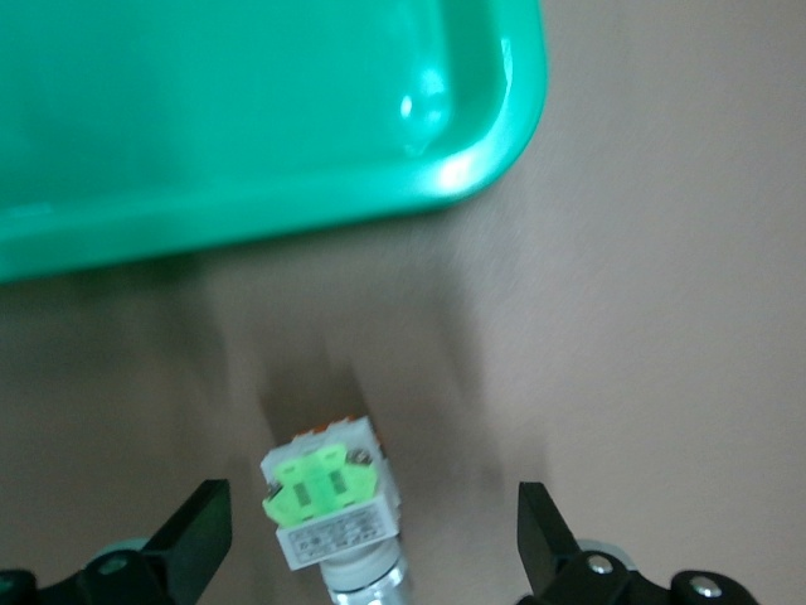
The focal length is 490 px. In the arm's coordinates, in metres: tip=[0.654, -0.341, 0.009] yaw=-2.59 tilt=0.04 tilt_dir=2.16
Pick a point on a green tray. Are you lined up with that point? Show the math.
Green tray: at (169, 126)
Going straight down, the gripper lands at: (376, 492)
Gap right in the picture ≈ -0.066 m
Gap up in the picture ≈ 0.123 m
Picture right, in the arm's axes = (cos(yaw), sin(yaw)) = (cos(-2.59), sin(-2.59)) = (-0.852, -0.524)
Picture up, in the arm's axes = (-sin(yaw), cos(yaw)) = (0.524, -0.852)
Move = gap right · picture right + gap up · picture up = -0.066 · (-0.852, -0.524) + 0.123 · (0.524, -0.852) = (0.121, -0.070) m
Target = tip + move = (0.654, -0.341) + (0.121, -0.070) = (0.775, -0.411) m
Distance to move = √(0.121² + (-0.070)²) = 0.140 m
Lined up (within 0.02 m)? 0.140 ≥ 0.02, so no
